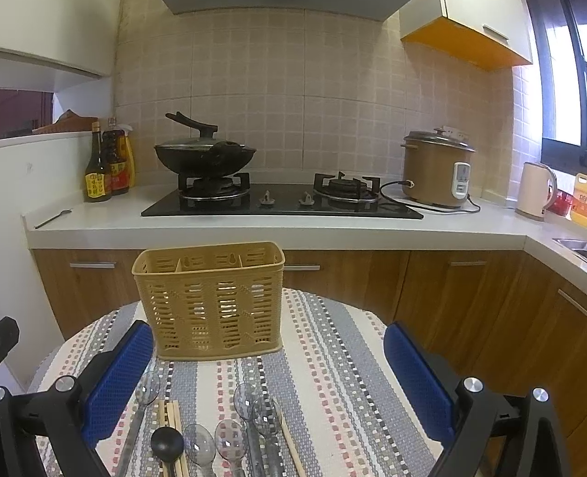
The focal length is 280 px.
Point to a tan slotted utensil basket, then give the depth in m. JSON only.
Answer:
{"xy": [210, 301], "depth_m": 0.322}

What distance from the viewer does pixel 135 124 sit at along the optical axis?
3.192 ft

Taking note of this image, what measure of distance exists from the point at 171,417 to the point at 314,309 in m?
0.293

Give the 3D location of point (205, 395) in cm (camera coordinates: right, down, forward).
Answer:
(-10.7, 19.5, 29.9)

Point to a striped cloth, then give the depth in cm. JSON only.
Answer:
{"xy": [346, 390], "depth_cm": 31.9}

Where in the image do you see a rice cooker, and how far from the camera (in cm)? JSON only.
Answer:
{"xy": [437, 170], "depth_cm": 84.3}

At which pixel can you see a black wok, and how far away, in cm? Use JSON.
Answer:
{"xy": [206, 156], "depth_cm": 68.1}

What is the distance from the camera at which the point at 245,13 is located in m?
0.867

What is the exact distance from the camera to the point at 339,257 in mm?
622

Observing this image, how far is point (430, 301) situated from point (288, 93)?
0.896m

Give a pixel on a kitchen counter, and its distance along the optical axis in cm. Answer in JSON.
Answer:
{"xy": [272, 232], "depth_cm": 57.3}

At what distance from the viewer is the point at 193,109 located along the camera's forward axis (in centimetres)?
99.0

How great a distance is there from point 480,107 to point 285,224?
4.175ft

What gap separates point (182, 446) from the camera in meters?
0.217

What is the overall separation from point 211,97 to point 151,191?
438 mm

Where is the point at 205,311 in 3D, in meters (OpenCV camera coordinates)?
(-0.107, 0.090, 0.327)

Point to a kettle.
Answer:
[536,191]

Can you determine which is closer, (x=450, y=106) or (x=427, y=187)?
(x=427, y=187)

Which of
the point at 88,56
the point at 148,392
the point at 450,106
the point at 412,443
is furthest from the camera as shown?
the point at 450,106

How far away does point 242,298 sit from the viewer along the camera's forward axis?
333 millimetres

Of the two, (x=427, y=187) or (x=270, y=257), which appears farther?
(x=427, y=187)

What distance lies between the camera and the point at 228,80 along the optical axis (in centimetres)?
96.9

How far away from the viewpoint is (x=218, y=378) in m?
0.329
